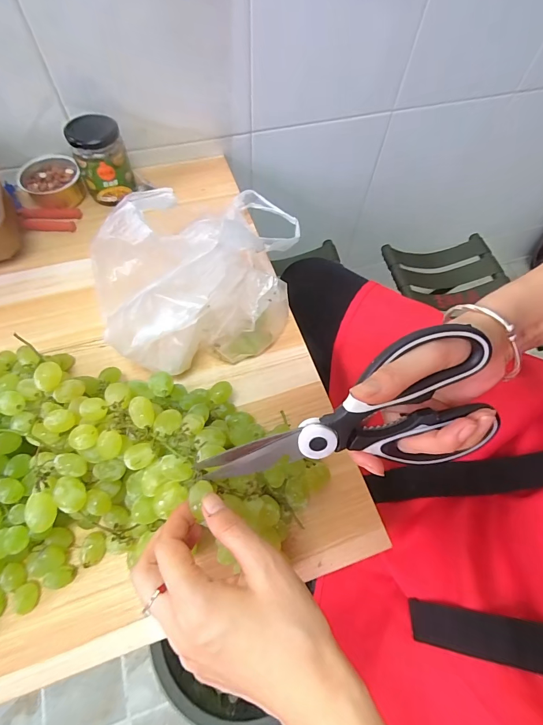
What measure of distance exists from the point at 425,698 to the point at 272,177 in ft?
2.331

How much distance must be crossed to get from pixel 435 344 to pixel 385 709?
0.332 meters

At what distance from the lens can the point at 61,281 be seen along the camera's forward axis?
458 millimetres

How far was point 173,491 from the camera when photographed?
25.1 centimetres

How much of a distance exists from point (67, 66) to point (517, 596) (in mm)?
731

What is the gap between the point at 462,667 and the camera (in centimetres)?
29.5

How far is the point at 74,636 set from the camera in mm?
290

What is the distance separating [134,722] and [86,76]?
1.109 meters

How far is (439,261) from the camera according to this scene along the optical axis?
821 mm

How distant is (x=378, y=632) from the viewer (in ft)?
1.195

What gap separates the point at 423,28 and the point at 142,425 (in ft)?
2.107

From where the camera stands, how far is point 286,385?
40.4 centimetres

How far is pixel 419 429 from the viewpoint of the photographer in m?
0.223

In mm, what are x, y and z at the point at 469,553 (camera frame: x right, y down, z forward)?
(177, 170, 321)

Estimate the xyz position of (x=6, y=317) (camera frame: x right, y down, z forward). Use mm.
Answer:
(-314, -54, 427)

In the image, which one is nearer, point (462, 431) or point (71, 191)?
point (462, 431)

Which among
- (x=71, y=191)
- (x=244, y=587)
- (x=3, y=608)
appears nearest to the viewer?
(x=244, y=587)

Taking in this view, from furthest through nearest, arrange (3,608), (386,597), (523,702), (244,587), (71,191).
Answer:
1. (71,191)
2. (386,597)
3. (3,608)
4. (523,702)
5. (244,587)

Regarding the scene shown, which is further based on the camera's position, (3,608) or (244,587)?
(3,608)

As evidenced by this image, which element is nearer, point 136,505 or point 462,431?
point 462,431

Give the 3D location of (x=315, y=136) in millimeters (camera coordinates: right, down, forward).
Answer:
(73, -378, 603)

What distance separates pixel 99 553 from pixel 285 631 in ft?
0.685

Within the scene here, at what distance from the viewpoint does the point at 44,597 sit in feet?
0.985
